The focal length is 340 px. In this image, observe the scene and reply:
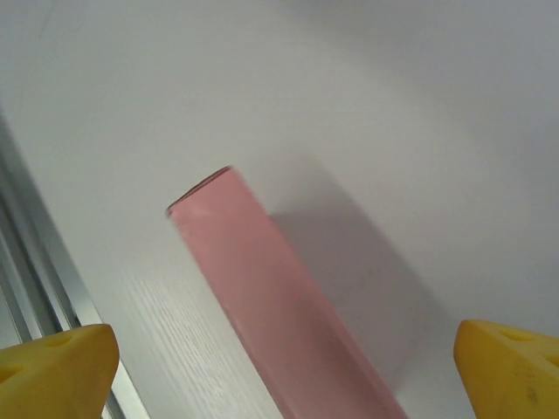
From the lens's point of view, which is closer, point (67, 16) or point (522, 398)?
point (522, 398)

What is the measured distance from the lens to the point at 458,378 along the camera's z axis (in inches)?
8.50

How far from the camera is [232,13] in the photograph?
0.347 meters

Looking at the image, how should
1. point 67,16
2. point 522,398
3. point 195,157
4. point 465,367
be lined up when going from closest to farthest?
point 522,398
point 465,367
point 195,157
point 67,16

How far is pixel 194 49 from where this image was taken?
34.1 cm

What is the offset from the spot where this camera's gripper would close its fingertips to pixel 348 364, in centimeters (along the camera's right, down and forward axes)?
(2.5, 2.6, 4.1)

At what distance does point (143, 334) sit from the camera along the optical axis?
0.856 ft

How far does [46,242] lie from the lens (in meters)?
0.301

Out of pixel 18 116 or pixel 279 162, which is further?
pixel 18 116

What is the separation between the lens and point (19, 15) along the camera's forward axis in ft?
1.332

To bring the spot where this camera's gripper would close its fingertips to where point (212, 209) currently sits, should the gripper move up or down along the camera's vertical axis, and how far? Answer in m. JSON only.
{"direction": "up", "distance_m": 0.036}

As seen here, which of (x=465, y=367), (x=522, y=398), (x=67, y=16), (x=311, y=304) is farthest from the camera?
(x=67, y=16)

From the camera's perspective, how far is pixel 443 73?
284mm

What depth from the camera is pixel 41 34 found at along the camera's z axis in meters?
0.389

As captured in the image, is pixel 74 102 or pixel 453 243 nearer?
pixel 453 243

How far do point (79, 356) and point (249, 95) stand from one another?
0.271 meters

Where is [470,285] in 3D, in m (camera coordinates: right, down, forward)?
(0.129, 0.053, 0.231)

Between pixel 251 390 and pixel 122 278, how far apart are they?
136 millimetres

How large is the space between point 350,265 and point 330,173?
2.97 inches

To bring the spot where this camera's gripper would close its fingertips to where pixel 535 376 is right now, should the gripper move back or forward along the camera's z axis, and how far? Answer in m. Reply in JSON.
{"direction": "back", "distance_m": 0.027}

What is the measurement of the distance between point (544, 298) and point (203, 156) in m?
0.274

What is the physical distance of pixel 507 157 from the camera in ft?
0.831

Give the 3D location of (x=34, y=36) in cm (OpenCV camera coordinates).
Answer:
(-28.5, -20.0, 39.0)

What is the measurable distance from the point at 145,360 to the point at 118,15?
1.185 feet

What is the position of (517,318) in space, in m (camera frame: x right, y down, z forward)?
(0.154, 0.071, 0.220)

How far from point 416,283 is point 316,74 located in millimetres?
196

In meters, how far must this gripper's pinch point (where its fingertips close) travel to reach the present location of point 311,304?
0.052
